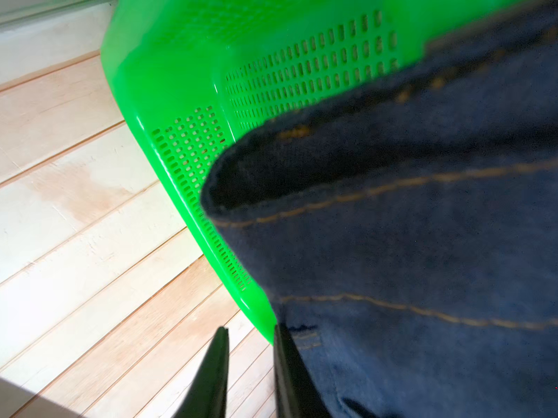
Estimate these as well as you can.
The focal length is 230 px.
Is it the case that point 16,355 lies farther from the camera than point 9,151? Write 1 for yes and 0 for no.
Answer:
1
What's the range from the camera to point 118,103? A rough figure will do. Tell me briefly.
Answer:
Approximately 19 centimetres.
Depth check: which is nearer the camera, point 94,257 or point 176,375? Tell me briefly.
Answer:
Point 94,257 is nearer.
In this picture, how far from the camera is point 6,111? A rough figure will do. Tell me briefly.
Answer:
I'd say 16 centimetres.
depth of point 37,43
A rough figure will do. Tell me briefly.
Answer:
About 16 centimetres from the camera.
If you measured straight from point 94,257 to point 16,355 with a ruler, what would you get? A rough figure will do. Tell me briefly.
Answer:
They're about 11 centimetres apart.
